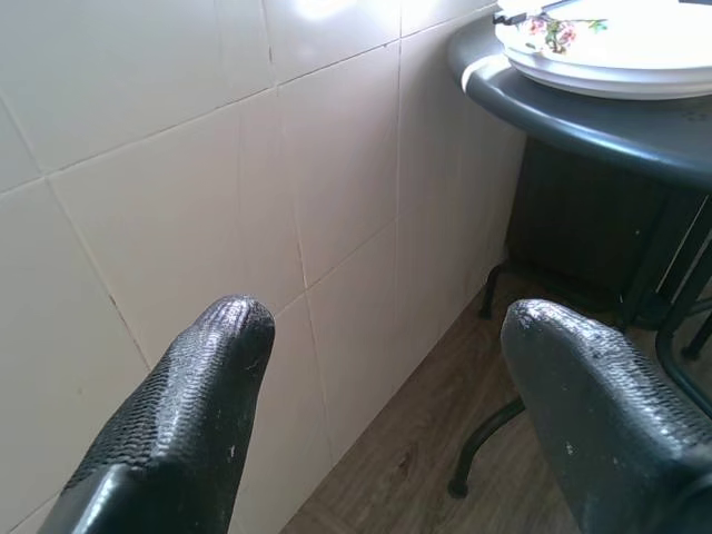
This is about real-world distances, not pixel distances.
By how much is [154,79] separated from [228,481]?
326mm

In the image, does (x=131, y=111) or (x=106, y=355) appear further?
(x=106, y=355)

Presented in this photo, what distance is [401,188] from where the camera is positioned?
2.114 ft

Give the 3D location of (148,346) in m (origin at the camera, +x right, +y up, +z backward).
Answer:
(-0.184, -0.070, -0.394)

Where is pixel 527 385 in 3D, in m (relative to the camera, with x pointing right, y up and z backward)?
(0.035, -0.024, -0.092)

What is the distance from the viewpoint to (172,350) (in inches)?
3.02

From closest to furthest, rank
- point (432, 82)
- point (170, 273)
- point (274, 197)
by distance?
point (170, 273), point (274, 197), point (432, 82)

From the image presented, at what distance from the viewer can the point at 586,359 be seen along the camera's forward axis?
0.072 metres

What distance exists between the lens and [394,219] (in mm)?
664

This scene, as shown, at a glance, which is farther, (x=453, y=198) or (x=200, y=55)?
(x=453, y=198)

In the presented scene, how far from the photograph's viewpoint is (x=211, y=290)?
42.8 centimetres

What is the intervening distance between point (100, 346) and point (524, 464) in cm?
74.5

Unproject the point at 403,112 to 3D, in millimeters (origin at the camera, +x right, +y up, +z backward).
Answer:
(58, 199, -579)

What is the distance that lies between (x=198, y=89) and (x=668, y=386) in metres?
0.367

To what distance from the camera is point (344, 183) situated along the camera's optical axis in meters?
0.534

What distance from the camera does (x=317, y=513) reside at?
0.768 m

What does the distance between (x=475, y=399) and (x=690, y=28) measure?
70.2 centimetres

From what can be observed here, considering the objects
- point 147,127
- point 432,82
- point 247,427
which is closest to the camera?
point 247,427

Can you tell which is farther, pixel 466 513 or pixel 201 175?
pixel 466 513

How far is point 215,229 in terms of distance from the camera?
1.335ft

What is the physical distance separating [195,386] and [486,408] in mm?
914

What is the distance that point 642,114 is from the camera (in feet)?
1.201

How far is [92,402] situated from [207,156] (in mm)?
226
